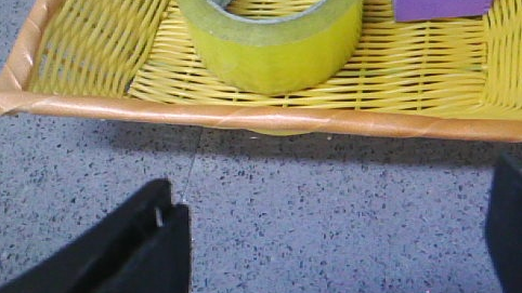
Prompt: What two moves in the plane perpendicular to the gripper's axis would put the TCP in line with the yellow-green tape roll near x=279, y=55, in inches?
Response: 1.1in left and 0.9in down

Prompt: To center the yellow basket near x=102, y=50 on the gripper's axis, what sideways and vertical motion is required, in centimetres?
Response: 13.2cm left and 2.8cm down

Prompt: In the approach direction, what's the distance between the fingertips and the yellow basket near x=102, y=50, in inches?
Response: 7.6in

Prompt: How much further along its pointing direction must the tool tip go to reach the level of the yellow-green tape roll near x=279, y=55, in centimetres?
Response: 17.0cm

